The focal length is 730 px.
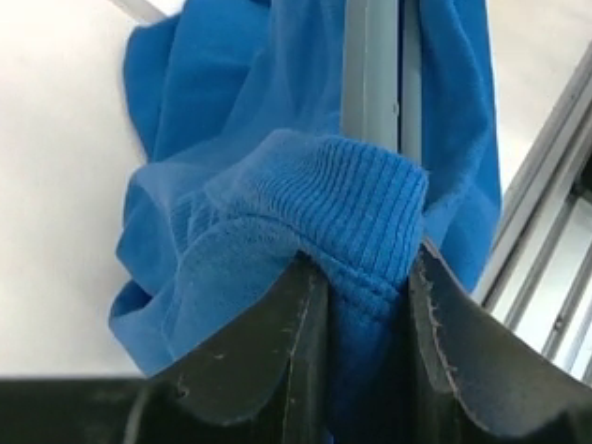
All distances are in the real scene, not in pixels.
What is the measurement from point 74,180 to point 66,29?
0.379 ft

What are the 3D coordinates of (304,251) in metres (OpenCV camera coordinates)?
(0.002, 0.005, 0.123)

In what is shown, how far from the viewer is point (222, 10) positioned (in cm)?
48.4

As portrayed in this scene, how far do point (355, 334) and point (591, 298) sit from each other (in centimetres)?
41.5

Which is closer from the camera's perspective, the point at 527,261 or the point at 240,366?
the point at 240,366

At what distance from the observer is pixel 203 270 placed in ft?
0.50

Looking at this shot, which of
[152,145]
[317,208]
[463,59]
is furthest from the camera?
[152,145]

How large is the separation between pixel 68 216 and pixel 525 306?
0.29 metres

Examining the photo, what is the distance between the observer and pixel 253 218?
0.13 m

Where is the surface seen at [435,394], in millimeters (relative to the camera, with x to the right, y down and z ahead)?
(14, 17, 72)

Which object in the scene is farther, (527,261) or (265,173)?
(527,261)

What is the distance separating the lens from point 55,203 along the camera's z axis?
43.9 cm

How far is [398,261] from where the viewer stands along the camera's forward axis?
0.12 meters

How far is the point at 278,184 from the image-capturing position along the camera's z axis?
0.423 ft

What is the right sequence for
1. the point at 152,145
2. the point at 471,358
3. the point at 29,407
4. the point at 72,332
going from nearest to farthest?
1. the point at 29,407
2. the point at 471,358
3. the point at 72,332
4. the point at 152,145

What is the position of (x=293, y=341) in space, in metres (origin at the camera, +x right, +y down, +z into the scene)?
(0.000, 0.015, 0.091)

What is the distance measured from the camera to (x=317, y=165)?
12.5 cm

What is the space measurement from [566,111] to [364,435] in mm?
500

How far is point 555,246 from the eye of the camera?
0.50m

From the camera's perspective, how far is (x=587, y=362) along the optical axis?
0.46m

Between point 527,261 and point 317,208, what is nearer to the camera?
point 317,208

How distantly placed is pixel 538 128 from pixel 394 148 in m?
0.45

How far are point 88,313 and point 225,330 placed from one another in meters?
0.34
